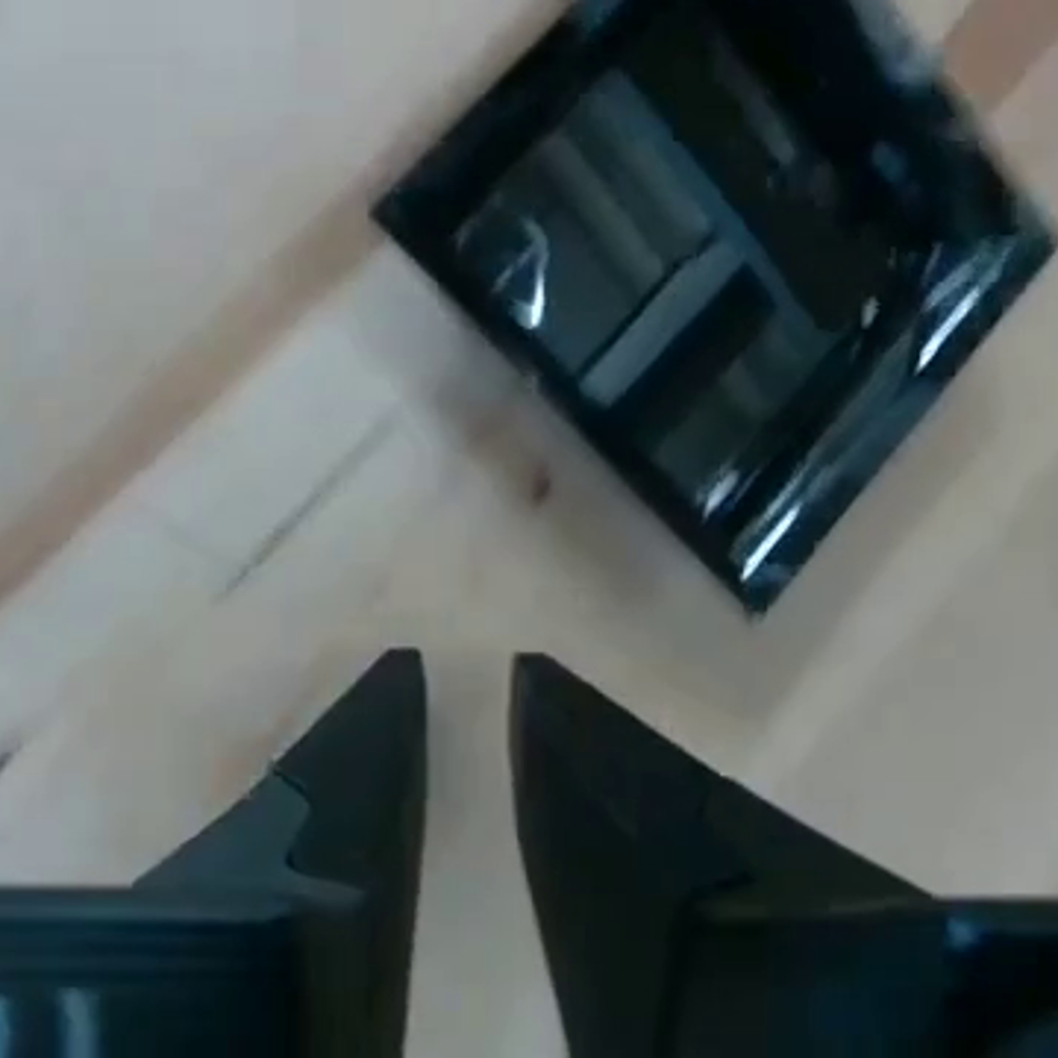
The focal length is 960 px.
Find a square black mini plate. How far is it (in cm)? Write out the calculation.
Location: (715, 216)
Endpoints: (562, 410), (931, 56)
Apparent size = √((931 - 562)² + (410 - 56)²) = 511 px
Actual size ≈ 5.8 cm
Distance from the camera = focal length × actual size / apparent size = 960 × 5.8 / 511 = 10.9 cm
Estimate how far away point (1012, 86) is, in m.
0.12
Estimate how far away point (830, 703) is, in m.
0.12
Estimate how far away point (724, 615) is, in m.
0.12
